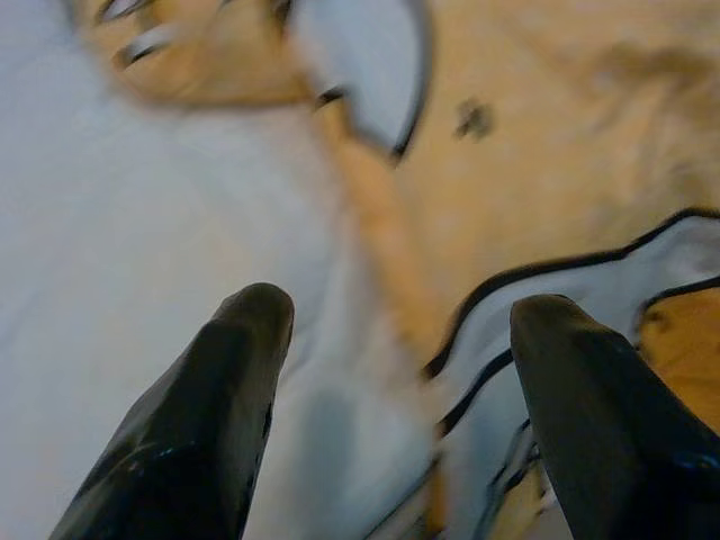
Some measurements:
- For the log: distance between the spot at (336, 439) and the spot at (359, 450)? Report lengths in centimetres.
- My estimate is 1.1 cm.
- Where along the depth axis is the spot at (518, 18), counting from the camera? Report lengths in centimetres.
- Its depth is about 23.5 cm.
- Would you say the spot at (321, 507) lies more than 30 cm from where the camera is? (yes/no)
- No.
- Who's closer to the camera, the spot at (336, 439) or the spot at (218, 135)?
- the spot at (336, 439)
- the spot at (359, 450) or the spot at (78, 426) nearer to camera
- Should be the spot at (78, 426).
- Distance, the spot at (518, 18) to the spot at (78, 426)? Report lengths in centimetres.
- Just about 27.0 cm.
